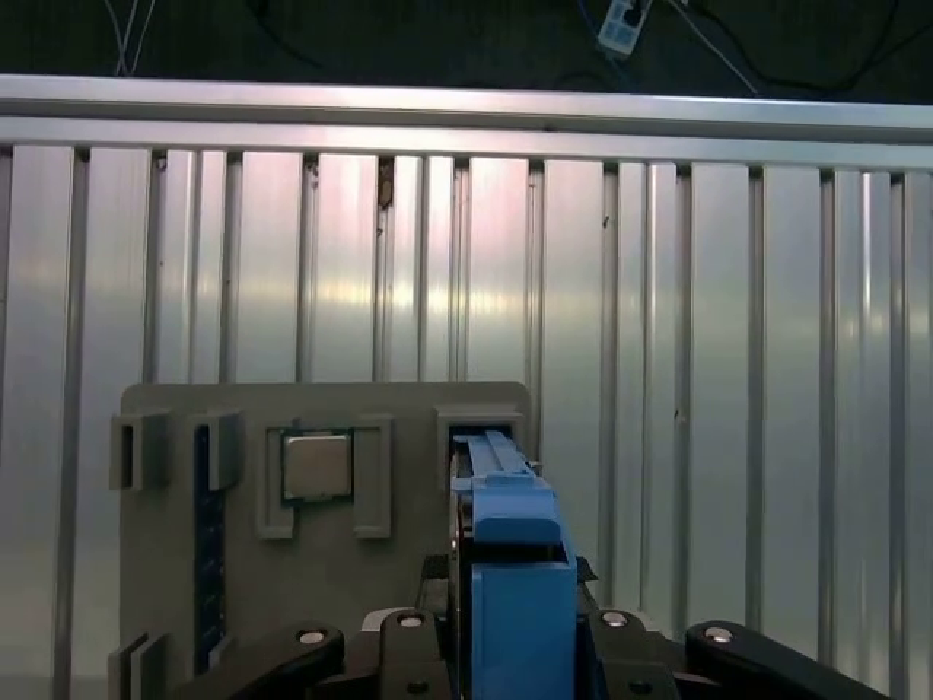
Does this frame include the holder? yes
